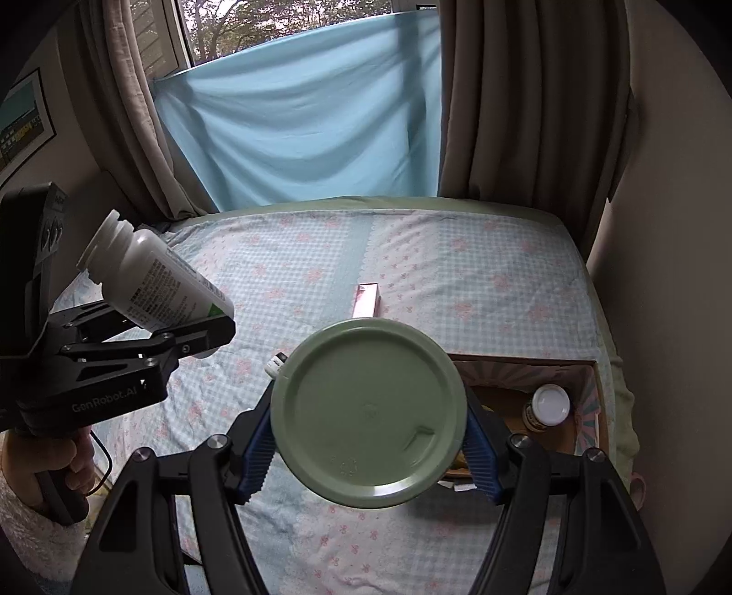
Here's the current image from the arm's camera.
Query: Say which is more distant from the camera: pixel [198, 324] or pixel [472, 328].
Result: Pixel [472, 328].
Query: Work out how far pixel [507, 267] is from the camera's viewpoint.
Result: Roughly 0.593 m.
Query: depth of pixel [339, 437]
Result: Roughly 0.087 m.
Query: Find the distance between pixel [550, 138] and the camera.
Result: Roughly 0.572 m.
